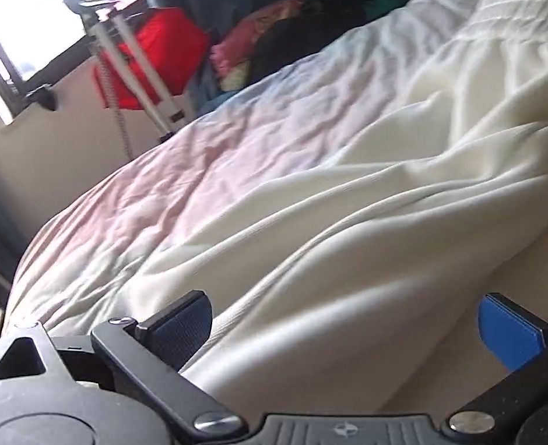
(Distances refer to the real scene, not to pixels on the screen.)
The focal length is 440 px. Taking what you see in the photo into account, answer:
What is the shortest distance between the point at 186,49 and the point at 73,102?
614 mm

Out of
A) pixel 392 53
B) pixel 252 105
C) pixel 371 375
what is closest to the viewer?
pixel 371 375

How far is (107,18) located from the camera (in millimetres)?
1213

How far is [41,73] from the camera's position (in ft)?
5.230

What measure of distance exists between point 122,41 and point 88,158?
2.023ft

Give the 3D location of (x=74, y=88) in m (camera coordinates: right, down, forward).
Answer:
(-0.841, -0.526, 1.601)

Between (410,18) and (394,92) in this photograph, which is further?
(410,18)

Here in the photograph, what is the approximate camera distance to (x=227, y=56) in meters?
1.419

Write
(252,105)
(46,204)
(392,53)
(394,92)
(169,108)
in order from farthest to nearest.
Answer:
(46,204) > (169,108) > (252,105) > (392,53) > (394,92)

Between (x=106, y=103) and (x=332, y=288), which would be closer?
(x=332, y=288)

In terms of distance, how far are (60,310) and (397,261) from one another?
0.426m

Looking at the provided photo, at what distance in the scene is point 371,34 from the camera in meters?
0.672

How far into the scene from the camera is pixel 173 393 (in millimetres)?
74

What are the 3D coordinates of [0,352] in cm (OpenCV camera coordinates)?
(-6.6, 3.1, 8.4)

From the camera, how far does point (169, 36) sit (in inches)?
51.06

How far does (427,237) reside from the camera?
17.0 centimetres

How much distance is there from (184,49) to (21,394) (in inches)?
56.43

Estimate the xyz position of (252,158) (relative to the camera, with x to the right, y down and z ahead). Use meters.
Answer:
(-0.027, -0.078, 0.536)

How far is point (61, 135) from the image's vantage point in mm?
1666

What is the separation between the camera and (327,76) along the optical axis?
0.621 meters

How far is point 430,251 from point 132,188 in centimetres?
53.1

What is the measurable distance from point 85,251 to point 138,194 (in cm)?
11.5

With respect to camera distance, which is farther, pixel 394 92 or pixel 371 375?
pixel 394 92
